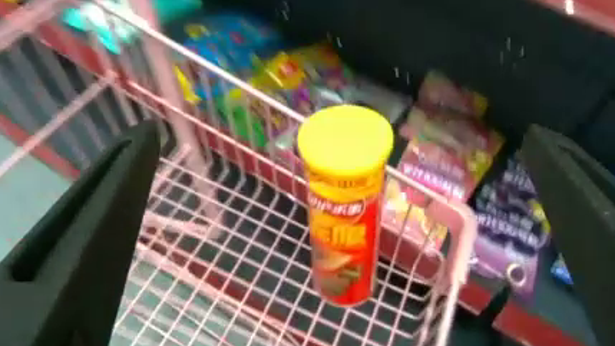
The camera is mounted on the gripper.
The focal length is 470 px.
The estimated depth of the red can at (x=346, y=217) from the camera is 37 cm.
The camera is separated from the surface at (x=505, y=162) by 73 cm.
The camera's distance to the surface at (x=528, y=223) comes out to 66 cm.
Looking through the camera, the surface at (x=614, y=147) is about 70 cm away.
The z-distance from the camera to the surface at (x=521, y=92) is 72 cm.
The surface at (x=595, y=125) lies at roughly 69 cm from the camera.
